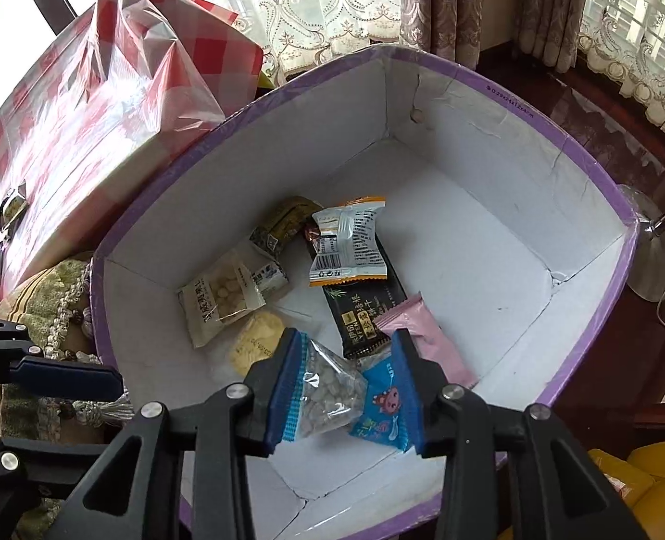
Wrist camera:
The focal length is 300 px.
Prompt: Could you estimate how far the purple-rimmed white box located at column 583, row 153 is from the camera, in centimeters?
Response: ~12.3 centimeters.

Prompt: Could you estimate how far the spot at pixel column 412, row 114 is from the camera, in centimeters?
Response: ~24.2 centimeters.

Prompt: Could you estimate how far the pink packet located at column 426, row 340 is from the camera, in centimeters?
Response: ~19.4 centimeters.

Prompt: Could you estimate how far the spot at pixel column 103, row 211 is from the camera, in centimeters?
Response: ~17.0 centimeters.

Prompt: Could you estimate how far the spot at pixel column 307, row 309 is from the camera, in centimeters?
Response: ~24.0 centimeters.

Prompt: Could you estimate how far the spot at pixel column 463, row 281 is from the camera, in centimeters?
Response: ~22.5 centimeters.

